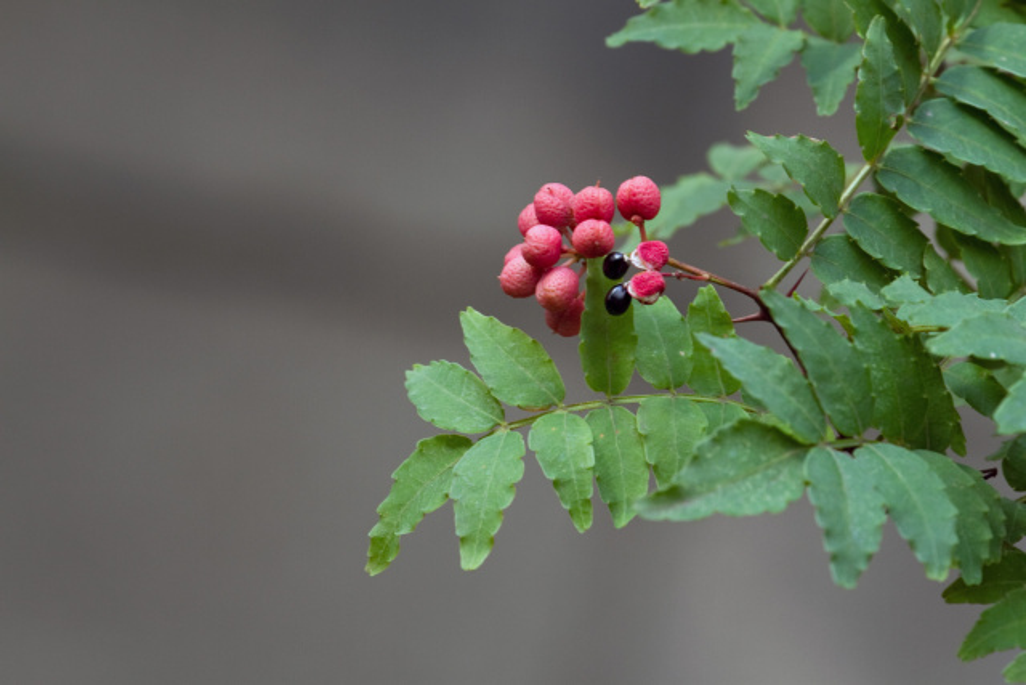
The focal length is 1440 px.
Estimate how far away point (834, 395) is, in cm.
14.7
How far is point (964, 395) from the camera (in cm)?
16.8
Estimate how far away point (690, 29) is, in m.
0.20
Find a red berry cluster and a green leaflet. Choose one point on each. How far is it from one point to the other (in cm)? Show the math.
Red berry cluster: at (577, 246), depth ≈ 16.7 cm
Green leaflet: at (735, 477), depth ≈ 13.7 cm
Difference in the image plane ≈ 2.8 cm
Depth difference = 16.7 − 13.7 = 3.0 cm
Straight-line distance = √(difference in the image plane² + depth difference²) = √(2.8² + 3.0²) = 4.1 cm
